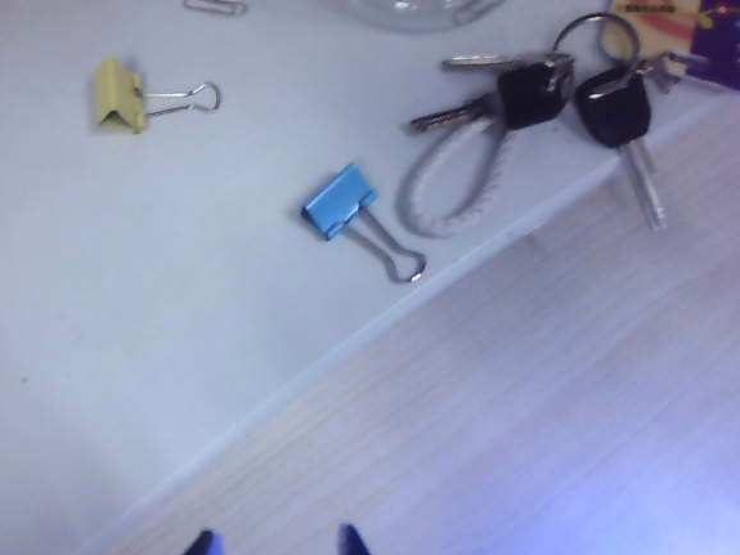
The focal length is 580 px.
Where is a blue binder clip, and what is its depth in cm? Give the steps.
Position in the image: (346, 198)
Endpoints: (326, 186), (411, 281)
Size in pixels = sqrt((411 - 326)^2 + (281 - 186)^2) = 127 px
Real size ≈ 4.6 cm
Depth = focal length * real size / size in pixels = 580 * 4.6 / 127 = 21.0 cm
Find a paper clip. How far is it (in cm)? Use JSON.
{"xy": [117, 86], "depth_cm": 22.2}
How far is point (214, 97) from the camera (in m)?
0.234
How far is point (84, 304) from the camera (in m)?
0.207
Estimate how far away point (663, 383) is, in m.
0.258
